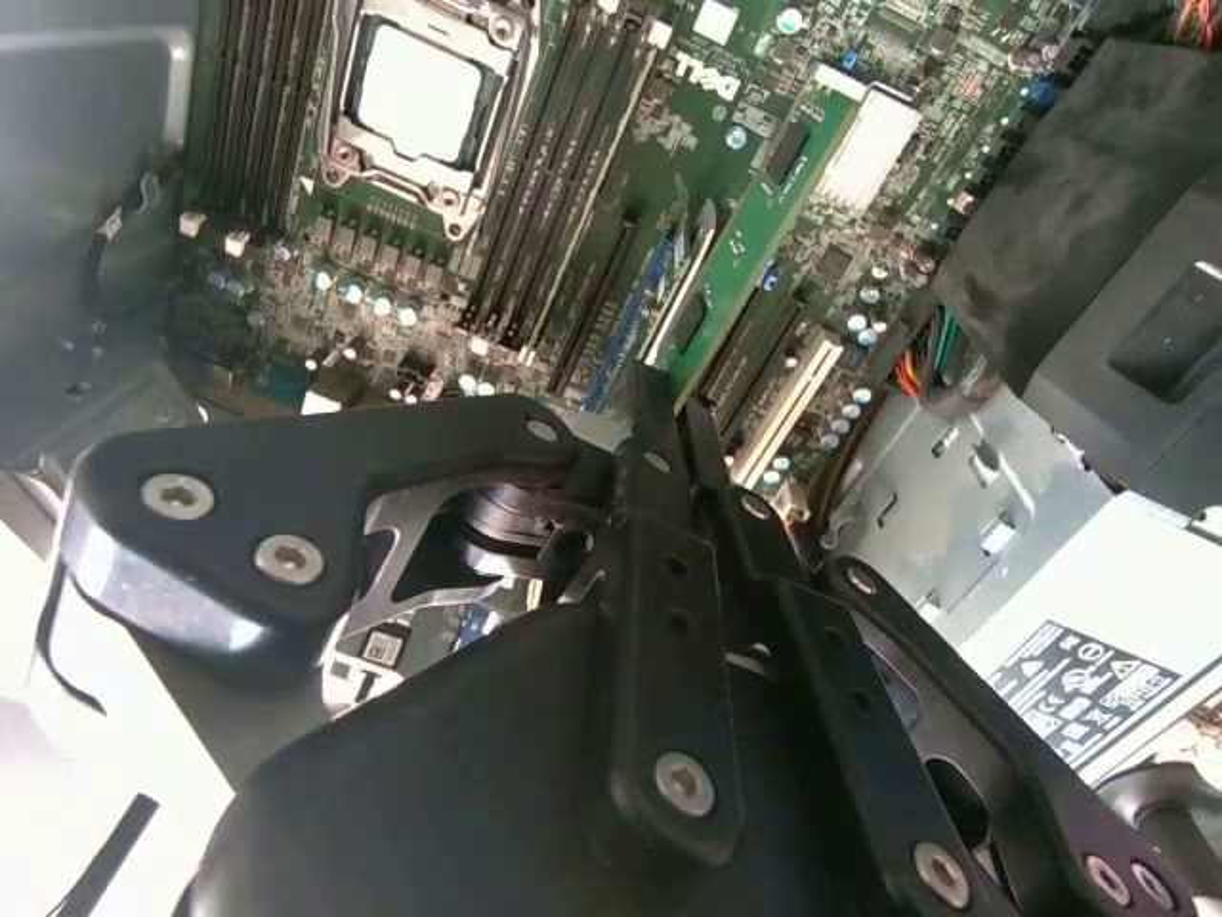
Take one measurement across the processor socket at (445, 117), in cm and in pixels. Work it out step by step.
Real size ~ 7.4 cm
Endpoints: (330, 105), (513, 125)
Size in pixels = sqrt((513 - 330)**2 + (125 - 105)**2) = 184 px
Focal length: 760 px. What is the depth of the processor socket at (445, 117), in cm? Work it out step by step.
Depth = focal length * real size / size in pixels = 760 * 7.4 / 184 = 30.6 cm
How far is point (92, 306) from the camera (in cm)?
30.6
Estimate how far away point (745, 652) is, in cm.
10.2
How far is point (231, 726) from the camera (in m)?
0.070
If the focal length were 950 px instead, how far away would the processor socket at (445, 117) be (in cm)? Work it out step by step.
Depth = focal length * real size / size in pixels = 950 * 7.4 / 184 = 38.2 cm
